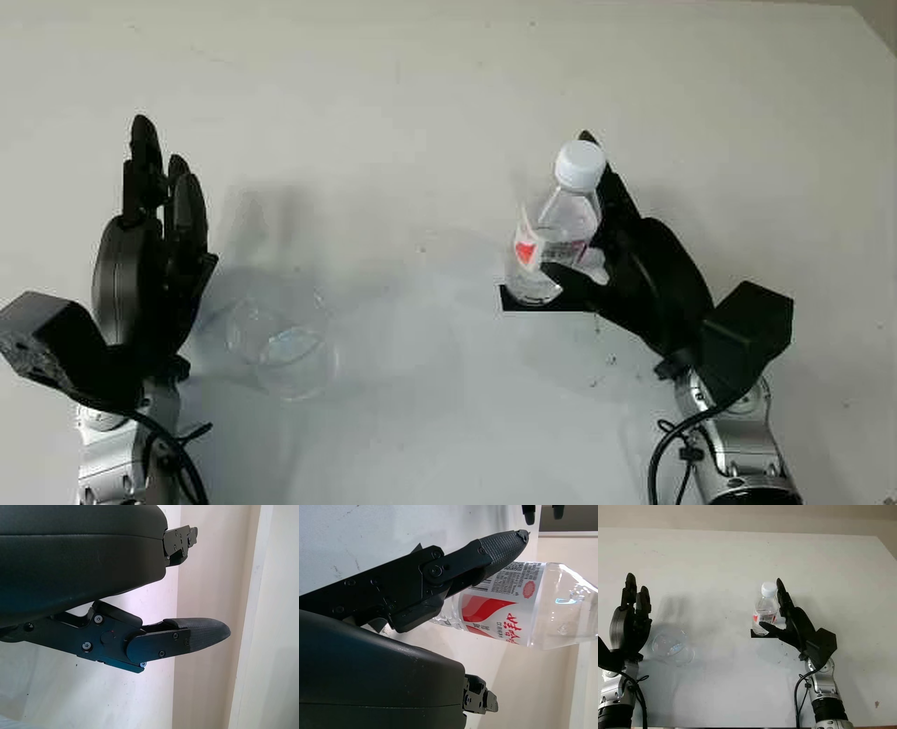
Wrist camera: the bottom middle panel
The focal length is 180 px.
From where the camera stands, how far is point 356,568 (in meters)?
0.138

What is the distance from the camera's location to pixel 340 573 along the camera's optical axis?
0.424 ft

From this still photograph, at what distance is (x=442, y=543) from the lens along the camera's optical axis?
216 mm

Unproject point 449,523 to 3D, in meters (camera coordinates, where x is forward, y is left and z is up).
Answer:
(0.219, 0.003, 0.112)

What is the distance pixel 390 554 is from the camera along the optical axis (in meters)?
0.161

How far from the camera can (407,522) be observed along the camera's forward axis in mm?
167

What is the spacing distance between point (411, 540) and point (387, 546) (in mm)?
30

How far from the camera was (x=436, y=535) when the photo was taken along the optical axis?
0.203 m

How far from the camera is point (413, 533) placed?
176mm

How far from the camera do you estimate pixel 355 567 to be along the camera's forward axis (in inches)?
5.39

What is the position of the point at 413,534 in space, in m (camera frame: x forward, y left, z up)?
(0.176, 0.037, 0.080)

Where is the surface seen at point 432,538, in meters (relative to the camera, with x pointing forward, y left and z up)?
(0.199, 0.022, 0.086)

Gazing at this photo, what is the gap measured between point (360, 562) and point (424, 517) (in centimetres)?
8.4

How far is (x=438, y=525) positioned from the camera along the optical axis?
202 mm
